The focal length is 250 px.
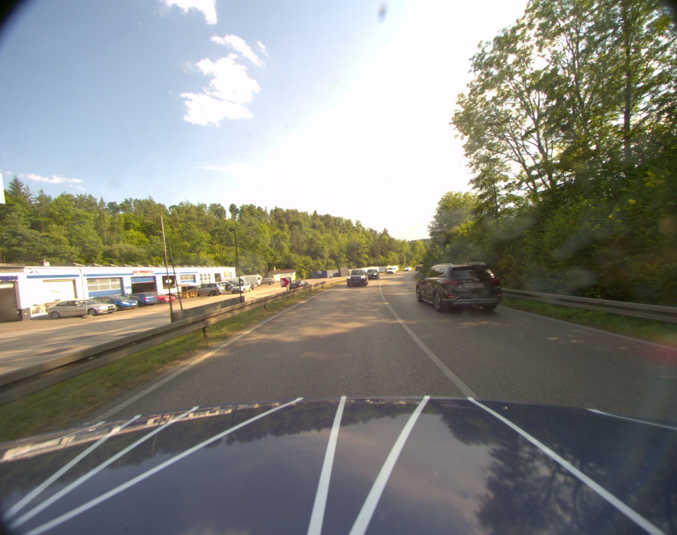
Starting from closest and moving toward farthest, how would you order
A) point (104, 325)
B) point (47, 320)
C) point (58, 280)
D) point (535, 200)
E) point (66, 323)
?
point (104, 325) → point (535, 200) → point (66, 323) → point (47, 320) → point (58, 280)

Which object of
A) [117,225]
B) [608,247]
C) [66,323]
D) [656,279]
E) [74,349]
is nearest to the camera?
[656,279]

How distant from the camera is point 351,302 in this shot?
12.8m

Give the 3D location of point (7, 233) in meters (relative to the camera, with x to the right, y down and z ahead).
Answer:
(-63.48, -6.52, 49.06)

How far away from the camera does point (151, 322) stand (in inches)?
601

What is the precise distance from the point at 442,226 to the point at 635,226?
105 ft

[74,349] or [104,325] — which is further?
[104,325]

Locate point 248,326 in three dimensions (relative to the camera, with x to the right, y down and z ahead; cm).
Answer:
(-280, 184, 773)

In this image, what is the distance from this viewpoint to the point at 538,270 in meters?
9.54

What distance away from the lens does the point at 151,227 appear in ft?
262

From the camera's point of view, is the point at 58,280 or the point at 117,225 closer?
the point at 58,280

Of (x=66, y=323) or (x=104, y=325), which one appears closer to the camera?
(x=104, y=325)

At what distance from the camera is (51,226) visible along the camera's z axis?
58570mm

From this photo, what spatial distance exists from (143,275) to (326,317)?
1254 inches

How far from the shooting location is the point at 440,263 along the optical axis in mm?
30141

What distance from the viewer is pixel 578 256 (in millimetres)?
7946

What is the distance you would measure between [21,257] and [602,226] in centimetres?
8332

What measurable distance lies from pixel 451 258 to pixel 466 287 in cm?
1992

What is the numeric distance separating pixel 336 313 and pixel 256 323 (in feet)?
9.90

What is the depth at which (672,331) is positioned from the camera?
4.55m

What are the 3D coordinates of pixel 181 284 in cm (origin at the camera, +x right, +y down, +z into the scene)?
(-2149, 241, 3431)

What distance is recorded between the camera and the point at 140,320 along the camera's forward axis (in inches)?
649

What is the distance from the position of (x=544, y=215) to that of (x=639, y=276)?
8.94 metres
